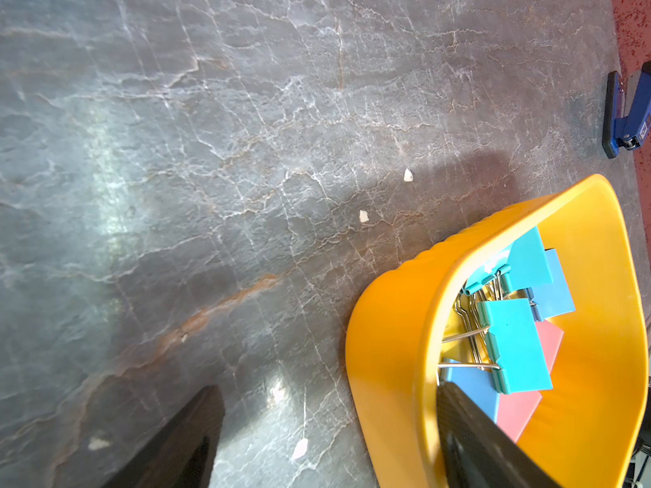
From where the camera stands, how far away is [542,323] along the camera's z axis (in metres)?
0.235

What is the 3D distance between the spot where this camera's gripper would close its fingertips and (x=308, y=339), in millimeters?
44

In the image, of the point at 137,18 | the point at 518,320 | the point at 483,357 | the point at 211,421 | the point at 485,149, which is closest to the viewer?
the point at 211,421

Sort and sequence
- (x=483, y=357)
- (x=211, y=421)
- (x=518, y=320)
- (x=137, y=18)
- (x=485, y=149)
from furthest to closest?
1. (x=485, y=149)
2. (x=483, y=357)
3. (x=518, y=320)
4. (x=137, y=18)
5. (x=211, y=421)

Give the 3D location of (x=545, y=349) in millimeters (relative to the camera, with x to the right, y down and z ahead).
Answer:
(180, 81, 224)

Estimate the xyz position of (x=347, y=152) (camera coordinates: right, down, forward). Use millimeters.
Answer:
(13, -50, 161)

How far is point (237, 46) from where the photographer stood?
0.429ft

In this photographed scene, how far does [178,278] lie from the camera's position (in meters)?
0.111

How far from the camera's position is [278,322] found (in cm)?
13.1

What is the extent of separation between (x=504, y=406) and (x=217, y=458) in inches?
7.43

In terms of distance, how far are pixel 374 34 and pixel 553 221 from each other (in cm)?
20.1

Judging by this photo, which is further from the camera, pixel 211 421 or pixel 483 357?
pixel 483 357

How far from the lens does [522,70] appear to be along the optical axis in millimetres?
287

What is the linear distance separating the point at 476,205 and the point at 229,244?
19.9cm

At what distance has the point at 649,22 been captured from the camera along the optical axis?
1.528ft

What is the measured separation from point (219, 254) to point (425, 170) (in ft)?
0.493

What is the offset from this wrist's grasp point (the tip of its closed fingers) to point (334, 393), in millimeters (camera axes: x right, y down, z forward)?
(4, 23, 48)

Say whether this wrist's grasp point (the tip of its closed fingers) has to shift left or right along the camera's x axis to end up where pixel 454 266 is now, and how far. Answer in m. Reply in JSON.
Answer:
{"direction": "right", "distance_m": 0.047}

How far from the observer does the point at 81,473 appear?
0.303 feet

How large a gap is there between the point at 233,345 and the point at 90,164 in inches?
3.32

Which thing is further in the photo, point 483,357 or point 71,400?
point 483,357

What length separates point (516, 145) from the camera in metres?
0.271

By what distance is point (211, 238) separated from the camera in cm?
11.9

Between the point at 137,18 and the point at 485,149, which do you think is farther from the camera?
the point at 485,149

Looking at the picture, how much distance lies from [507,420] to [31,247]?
26.7cm

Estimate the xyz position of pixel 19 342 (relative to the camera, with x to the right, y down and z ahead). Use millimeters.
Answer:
(-96, 29, 87)

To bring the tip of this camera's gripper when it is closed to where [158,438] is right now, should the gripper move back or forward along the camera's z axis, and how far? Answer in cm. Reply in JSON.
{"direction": "back", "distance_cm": 2.5}
